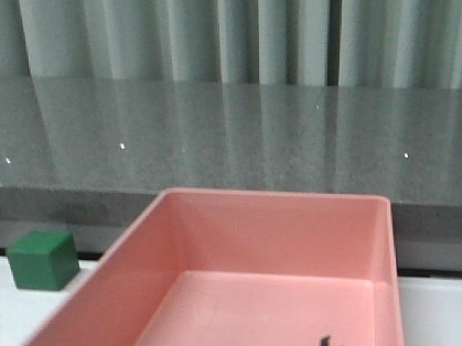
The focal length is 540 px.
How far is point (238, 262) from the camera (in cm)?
60.8
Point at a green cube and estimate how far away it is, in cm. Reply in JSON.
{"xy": [43, 261], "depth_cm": 56.8}
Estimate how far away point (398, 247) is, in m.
0.616
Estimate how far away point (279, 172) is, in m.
0.661
